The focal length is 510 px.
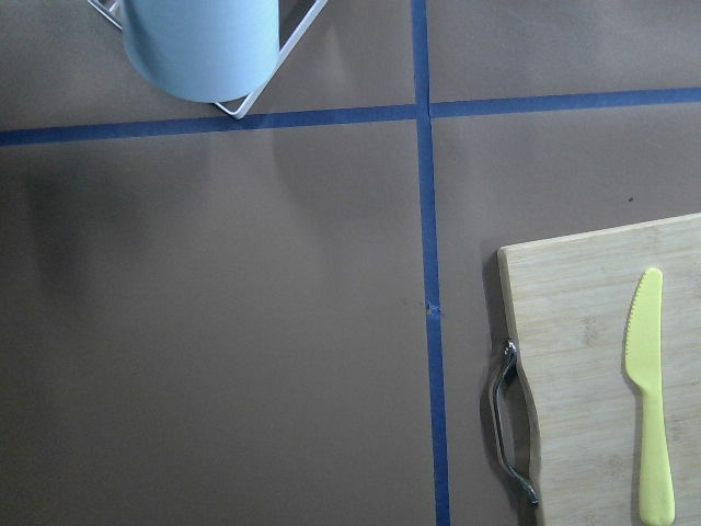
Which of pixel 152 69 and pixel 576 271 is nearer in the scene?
pixel 152 69

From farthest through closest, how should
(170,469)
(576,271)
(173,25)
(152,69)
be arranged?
(170,469)
(576,271)
(152,69)
(173,25)

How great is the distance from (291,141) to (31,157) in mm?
176

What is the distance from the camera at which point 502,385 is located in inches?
13.79

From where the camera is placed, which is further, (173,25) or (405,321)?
(405,321)

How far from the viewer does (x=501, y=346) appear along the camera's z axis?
0.348 metres

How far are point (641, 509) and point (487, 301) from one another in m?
0.174

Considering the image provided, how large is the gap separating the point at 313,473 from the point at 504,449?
0.133 metres

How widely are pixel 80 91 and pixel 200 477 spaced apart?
10.82 inches

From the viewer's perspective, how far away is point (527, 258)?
13.08 inches

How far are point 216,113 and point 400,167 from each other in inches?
5.03

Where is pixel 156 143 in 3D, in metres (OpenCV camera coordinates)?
(-0.130, -0.082, 0.341)

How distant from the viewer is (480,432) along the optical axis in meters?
0.352

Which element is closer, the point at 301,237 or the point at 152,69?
the point at 152,69

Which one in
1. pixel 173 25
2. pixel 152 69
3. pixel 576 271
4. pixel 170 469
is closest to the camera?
pixel 173 25

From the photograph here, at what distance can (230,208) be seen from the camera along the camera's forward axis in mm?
344

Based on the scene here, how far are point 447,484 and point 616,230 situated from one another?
0.206 meters

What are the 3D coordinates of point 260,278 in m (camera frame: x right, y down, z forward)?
(-0.062, 0.009, 0.347)

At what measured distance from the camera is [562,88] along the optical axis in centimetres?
33.8

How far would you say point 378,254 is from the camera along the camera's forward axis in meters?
0.345

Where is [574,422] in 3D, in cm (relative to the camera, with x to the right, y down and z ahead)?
(14.9, 10.4, 33.9)

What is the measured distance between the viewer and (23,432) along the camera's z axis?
0.353m

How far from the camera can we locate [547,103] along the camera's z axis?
13.35 inches
